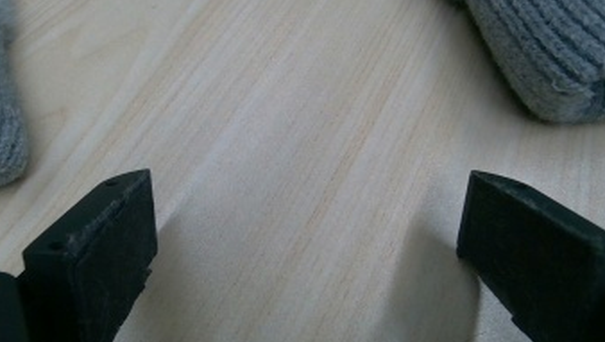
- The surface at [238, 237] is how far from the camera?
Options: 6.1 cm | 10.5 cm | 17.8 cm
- 10.5 cm
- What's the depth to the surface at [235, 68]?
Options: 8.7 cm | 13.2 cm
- 13.2 cm
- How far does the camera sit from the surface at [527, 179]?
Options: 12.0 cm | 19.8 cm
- 12.0 cm
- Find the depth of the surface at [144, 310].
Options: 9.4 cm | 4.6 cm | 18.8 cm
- 9.4 cm
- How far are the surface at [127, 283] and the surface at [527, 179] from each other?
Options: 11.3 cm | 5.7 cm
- 11.3 cm
